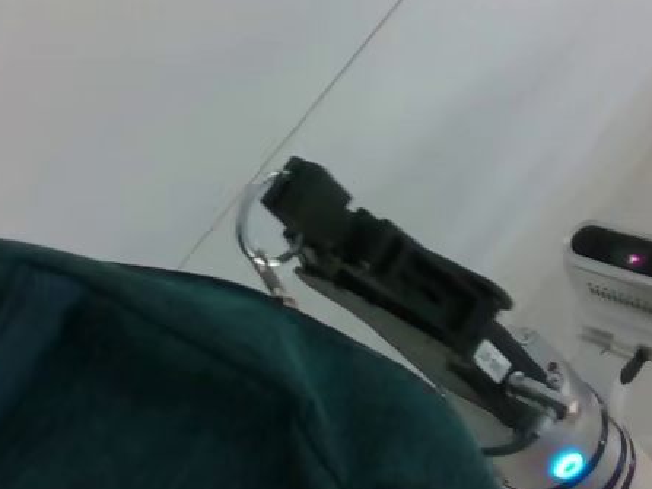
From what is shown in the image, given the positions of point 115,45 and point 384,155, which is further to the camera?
point 384,155

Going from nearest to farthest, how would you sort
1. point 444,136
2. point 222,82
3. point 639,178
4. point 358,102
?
point 222,82 → point 358,102 → point 444,136 → point 639,178

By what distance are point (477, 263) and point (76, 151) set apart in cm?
77.0

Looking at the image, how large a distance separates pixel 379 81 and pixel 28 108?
13.01 inches

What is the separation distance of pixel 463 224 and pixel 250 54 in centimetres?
53.3

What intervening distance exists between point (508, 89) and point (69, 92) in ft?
1.834

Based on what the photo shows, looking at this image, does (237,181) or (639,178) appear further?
(639,178)

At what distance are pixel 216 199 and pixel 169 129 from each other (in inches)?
3.85

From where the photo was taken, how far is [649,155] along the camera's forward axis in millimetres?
1574

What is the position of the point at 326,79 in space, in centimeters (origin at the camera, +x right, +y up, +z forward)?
(0.0, 12.4, 66.8)

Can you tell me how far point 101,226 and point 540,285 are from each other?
3.585 feet

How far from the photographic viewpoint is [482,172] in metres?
1.016

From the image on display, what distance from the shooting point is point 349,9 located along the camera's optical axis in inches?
25.09

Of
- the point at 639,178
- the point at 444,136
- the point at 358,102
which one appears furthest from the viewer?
the point at 639,178

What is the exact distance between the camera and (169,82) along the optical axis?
0.542 meters

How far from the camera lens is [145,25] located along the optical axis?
0.500 m

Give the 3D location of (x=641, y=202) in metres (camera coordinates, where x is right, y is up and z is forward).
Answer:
(0.543, 0.073, 1.566)

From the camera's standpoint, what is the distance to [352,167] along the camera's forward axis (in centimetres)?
78.0

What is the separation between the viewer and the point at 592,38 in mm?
1024

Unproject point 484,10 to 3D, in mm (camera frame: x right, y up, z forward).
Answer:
(139, 205, 791)

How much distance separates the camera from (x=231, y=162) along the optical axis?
2.099ft

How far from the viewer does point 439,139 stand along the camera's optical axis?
881 mm

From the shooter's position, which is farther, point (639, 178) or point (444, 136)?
point (639, 178)
